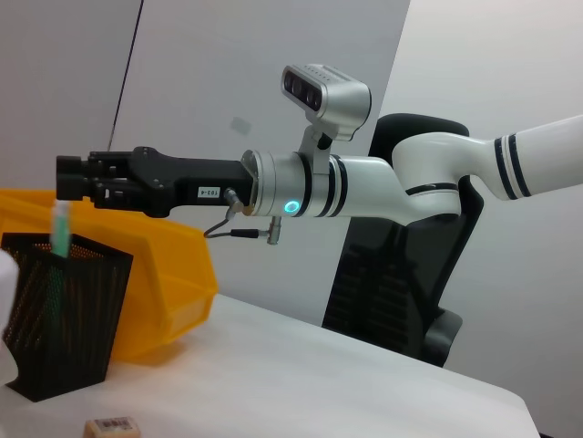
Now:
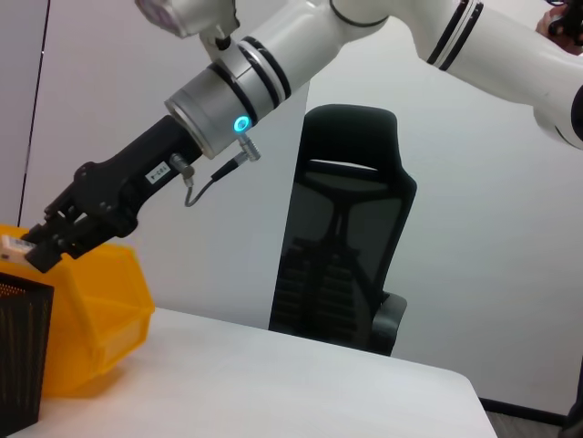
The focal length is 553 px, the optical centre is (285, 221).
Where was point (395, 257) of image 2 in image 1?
[453, 275]
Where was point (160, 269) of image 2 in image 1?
[223, 257]
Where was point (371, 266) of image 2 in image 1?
[428, 280]
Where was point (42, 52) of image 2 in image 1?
[134, 40]
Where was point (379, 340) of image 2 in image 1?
[430, 354]
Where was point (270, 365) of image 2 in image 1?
[322, 360]
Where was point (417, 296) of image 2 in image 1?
[473, 317]
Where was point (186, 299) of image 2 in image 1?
[244, 289]
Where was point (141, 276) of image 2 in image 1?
[209, 258]
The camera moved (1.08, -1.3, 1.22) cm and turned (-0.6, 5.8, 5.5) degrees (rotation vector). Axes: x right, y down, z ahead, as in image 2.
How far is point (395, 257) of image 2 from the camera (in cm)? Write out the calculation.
Same point in image 1: (453, 275)
Lens distortion: small
With the camera's turn undone = (453, 275) rotated by (0.6, -5.8, -5.5) degrees = (397, 255)
Shift in x = 397 - 395 = 2 px, too small to triangulate
Depth ~ 248.4 cm
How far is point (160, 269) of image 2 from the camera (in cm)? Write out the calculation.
Same point in image 1: (223, 257)
Lens distortion: small
With the camera's turn undone = (223, 257) rotated by (0.6, -5.8, -5.5) degrees = (169, 260)
Shift in x = 169 - 160 = 9 px, too small to triangulate
Depth ~ 85.0 cm
